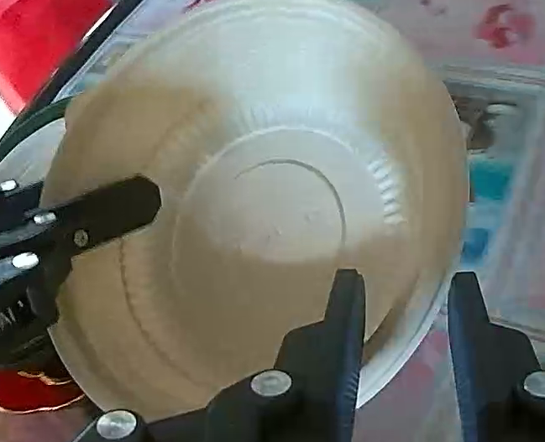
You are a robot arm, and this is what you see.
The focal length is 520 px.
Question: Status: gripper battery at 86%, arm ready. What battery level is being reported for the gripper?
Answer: 86%

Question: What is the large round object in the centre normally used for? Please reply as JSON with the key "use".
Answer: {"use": "holding or serving food"}

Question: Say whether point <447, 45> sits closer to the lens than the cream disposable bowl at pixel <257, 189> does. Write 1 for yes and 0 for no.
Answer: 0

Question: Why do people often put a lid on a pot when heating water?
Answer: A lid traps heat and steam, so the water boils faster.

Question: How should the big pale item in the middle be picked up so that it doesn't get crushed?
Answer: Gently, by its rim

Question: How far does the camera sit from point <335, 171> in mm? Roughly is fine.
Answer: About 179 mm

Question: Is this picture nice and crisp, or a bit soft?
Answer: It is a bit soft, with the background looking blurry.

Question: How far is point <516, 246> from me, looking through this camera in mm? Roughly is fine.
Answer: About 231 mm

